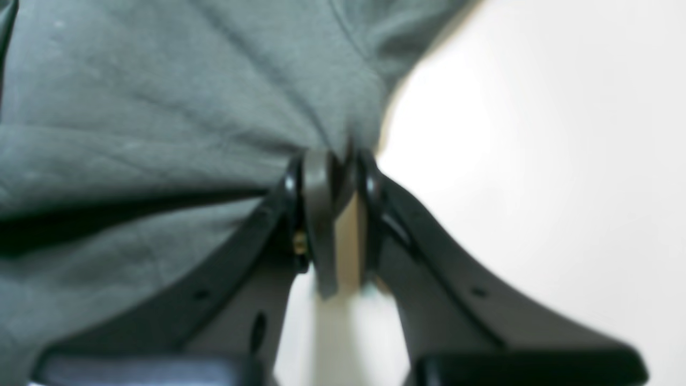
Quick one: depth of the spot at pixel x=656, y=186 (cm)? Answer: Roughly 11 cm.
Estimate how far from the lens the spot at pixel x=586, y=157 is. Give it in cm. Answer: Roughly 11 cm.
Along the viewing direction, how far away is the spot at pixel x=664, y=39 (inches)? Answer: Roughly 5 in.
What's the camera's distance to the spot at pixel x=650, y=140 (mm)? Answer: Roughly 112 mm.
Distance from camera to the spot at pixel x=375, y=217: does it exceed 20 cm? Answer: No.
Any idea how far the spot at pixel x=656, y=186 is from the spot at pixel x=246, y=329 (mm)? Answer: Roughly 151 mm.
